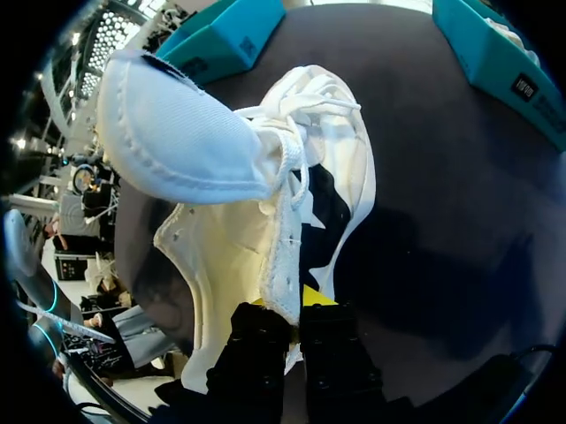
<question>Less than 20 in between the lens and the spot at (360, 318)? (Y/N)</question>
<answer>Y</answer>
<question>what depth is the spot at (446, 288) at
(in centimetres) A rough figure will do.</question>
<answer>15 cm</answer>
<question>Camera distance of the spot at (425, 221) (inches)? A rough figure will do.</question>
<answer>7 in</answer>
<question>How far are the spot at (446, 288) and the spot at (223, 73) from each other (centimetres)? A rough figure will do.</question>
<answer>53 cm</answer>
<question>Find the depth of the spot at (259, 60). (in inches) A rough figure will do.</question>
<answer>11 in</answer>
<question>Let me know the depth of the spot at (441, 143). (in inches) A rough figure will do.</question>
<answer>6 in</answer>
